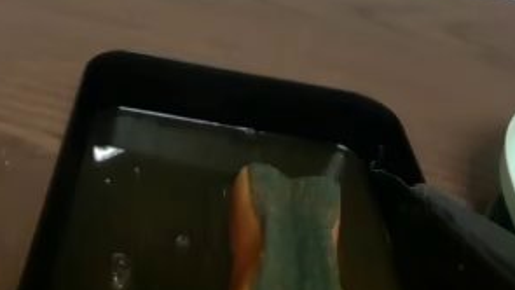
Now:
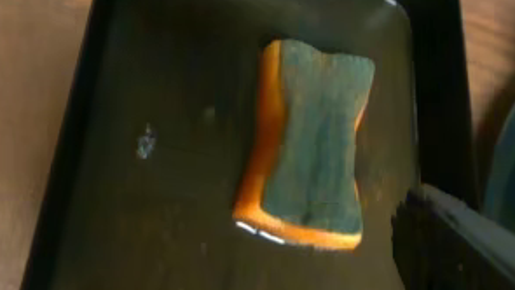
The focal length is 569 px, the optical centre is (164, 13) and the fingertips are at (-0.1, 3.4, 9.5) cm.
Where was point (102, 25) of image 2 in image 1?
[75, 152]
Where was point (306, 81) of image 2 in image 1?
[277, 195]
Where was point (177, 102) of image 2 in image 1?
[150, 235]
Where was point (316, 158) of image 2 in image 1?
[300, 270]
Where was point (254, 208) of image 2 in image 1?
out of view
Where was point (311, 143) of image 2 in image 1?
[293, 256]
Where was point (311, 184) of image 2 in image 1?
out of view
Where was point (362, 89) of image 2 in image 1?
[332, 203]
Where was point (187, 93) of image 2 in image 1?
[159, 226]
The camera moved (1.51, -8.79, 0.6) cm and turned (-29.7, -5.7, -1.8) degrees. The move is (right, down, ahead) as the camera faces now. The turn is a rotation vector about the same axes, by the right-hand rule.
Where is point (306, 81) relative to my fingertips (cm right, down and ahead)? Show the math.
Match in image 1: (277, 195)
Lens distortion: small
Corrected for the turn = (277, 195) rotated by (29.7, 5.7, 1.8) degrees = (333, -103)
Shift in y = -103 - 81 = -184 px
Pixels from centre = -103 - 13 = -116 px
Depth = (focal length · move down - pixels from centre · move ahead) / shift = (569 · (-8.79) - (-116) · 0.6) / (-184) = (-5001.51 - (-69.6)) / (-184) = -4931.91 / (-184) = 26.8 cm
Right of the camera = (x - centre x) · depth / focal length = (306 - 164) · 26.8 / 569 = 6.7 cm
Down from the camera = (y - centre y) · depth / focal length = (81 - 13) · 26.8 / 569 = 3.2 cm
Offset = (right, down, depth) - fingertips = (6.7, 3.2, 26.8) - (-0.1, 3.4, 9.5) = (6.8, -0.2, 17.3) cm
Would the fingertips close on that exact spot? no
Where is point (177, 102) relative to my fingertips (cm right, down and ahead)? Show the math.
Match in image 1: (150, 235)
Lens distortion: small
Corrected for the turn = (150, 235) rotated by (29.7, 5.7, 1.8) degrees = (205, -71)
Shift in y = -71 - 102 = -173 px
Pixels from centre = -71 - 13 = -84 px
Depth = (focal length · move down - pixels from centre · move ahead) / shift = (569 · (-8.79) - (-84) · 0.6) / (-173) = (-5001.51 - (-50.4)) / (-173) = -4951.11 / (-173) = 28.6 cm
Right of the camera = (x - centre x) · depth / focal length = (177 - 164) · 28.6 / 569 = 0.7 cm
Down from the camera = (y - centre y) · depth / focal length = (102 - 13) · 28.6 / 569 = 4.5 cm
Offset = (right, down, depth) - fingertips = (0.7, 4.5, 28.6) - (-0.1, 3.4, 9.5) = (0.8, 1.1, 19.1) cm
Would the fingertips close on that exact spot? no
